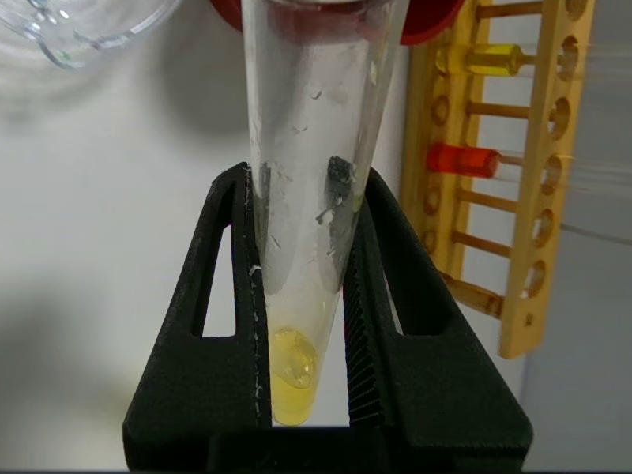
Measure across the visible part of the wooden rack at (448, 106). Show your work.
Actual size ≈ 9.0 cm
Edge pixels: (408, 111), (573, 137)
Size in pixels = √((573 − 408)² + (137 − 111)²) = 167 px
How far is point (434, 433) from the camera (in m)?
0.07
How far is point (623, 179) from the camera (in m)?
0.42
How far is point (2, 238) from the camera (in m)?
0.20
